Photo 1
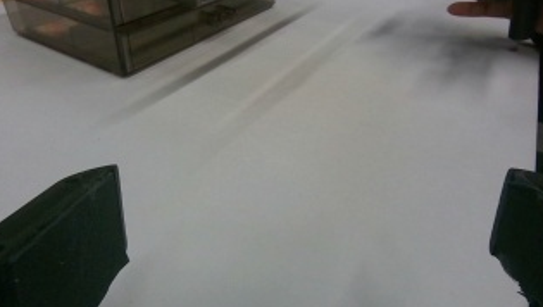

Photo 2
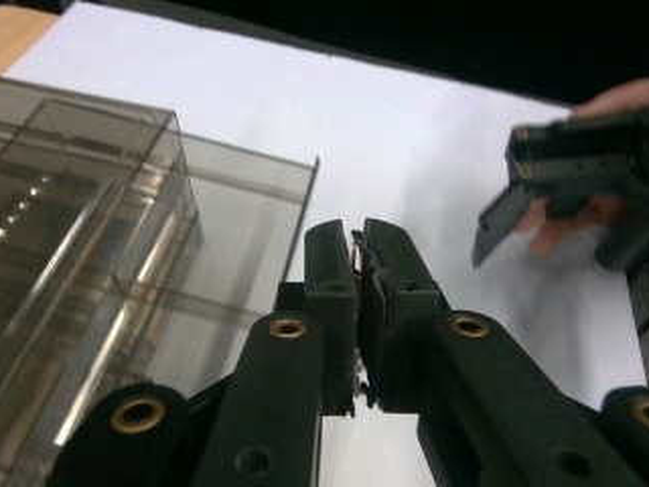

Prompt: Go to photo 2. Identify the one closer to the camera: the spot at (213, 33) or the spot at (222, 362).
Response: The spot at (222, 362)

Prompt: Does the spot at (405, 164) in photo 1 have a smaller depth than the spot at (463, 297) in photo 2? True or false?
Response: True

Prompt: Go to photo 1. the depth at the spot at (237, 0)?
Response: 38.5 centimetres

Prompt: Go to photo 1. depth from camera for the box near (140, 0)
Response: 27.2 centimetres

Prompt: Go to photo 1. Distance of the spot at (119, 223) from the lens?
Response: 8.9 centimetres

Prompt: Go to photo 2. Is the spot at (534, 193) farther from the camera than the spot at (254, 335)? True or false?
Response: True

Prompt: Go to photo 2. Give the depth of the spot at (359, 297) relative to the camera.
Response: 9.5 centimetres

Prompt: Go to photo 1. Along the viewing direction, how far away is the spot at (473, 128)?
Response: 27.0 centimetres

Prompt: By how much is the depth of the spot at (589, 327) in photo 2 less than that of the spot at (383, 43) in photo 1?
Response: 9.9 centimetres

